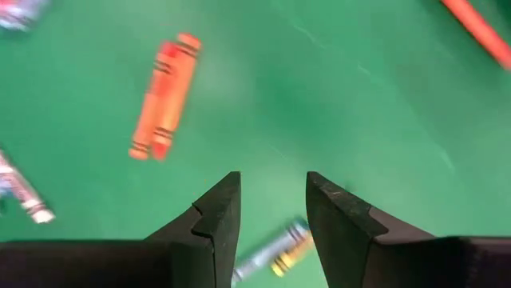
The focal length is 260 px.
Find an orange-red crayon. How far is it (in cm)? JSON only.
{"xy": [188, 43], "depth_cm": 17.8}
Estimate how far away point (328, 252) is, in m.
0.083
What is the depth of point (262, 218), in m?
0.203
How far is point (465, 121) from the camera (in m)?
0.176
